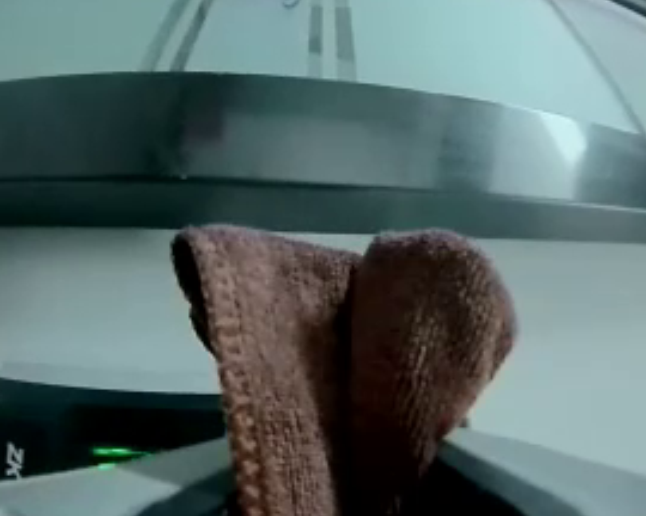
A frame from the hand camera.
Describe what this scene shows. A brown, towel-like cloth is held between what look like gripper jaws at the bottom of the view. Behind it, a wide grey metallic band runs across a pale background. A dark device with small green lights is at the lower left.
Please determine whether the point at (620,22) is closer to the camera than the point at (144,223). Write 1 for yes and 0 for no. 0
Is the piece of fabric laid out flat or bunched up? Bunched up and folded over
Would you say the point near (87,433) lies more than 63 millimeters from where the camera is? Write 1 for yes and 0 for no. 1
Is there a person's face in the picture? No, there is no face in the picture.
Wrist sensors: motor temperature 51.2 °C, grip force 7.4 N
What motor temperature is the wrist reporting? The motor temperature is 51.2 °C.
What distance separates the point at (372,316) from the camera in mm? 82 millimeters
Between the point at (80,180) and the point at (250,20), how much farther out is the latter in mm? 216 millimeters
